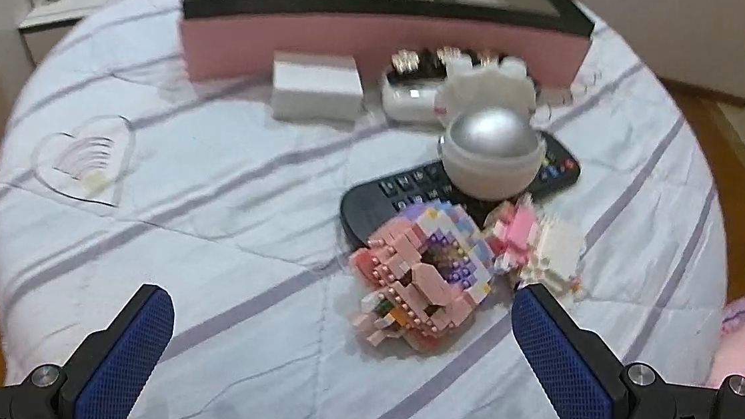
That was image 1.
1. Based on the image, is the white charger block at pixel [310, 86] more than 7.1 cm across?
no
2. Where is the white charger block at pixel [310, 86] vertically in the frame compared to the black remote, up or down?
up
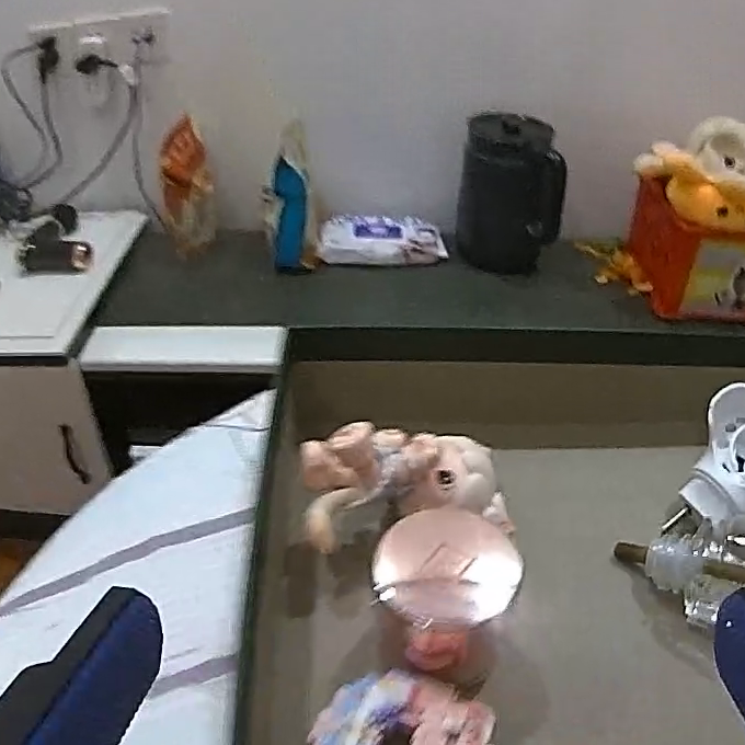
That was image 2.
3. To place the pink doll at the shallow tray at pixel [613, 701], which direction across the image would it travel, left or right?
right
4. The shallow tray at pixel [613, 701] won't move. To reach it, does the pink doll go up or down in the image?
down
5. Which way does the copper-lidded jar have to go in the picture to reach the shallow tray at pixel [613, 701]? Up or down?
down
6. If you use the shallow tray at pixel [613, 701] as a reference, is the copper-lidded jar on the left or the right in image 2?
left
